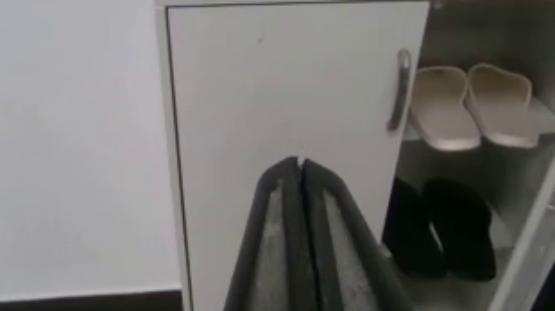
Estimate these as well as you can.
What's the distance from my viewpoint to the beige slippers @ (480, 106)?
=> I'd say 0.757 meters.
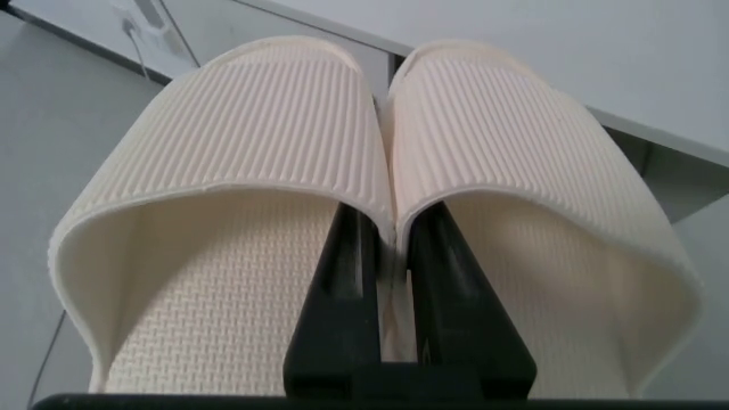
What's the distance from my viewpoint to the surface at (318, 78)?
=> I'd say 0.185 meters.
